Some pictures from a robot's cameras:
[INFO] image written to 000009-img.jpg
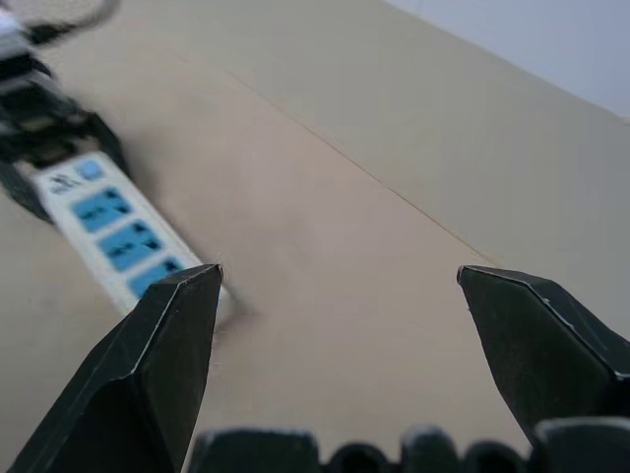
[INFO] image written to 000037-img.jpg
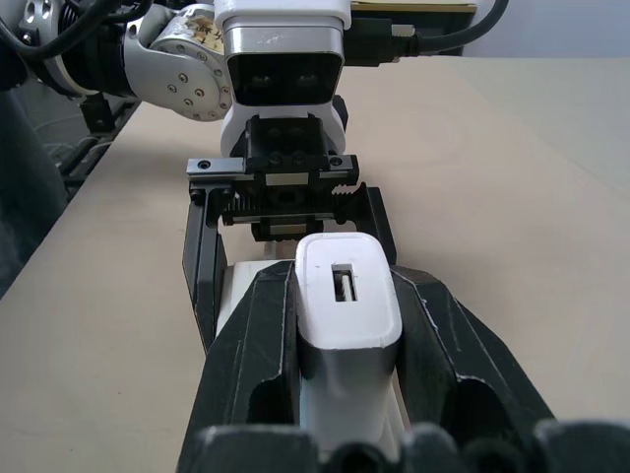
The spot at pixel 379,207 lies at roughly 159 millimetres from the camera.
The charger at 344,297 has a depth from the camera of 87 millimetres.
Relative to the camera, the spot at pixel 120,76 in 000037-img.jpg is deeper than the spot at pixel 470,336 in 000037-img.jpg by 166 millimetres.
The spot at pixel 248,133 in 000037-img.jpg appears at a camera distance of 162 millimetres.
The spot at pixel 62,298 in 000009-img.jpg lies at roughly 265 millimetres from the camera.
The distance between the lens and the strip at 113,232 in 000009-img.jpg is 266 millimetres.
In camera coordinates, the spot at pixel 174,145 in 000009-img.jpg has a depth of 377 millimetres.
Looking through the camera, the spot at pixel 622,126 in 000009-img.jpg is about 534 millimetres away.
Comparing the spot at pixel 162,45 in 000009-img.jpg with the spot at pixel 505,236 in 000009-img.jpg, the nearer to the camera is the spot at pixel 505,236 in 000009-img.jpg.
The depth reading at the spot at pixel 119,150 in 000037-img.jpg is 311 millimetres.
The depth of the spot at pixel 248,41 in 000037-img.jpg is 123 millimetres.
